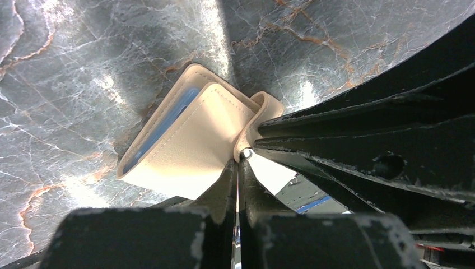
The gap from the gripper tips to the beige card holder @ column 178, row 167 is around 3.6 centimeters.
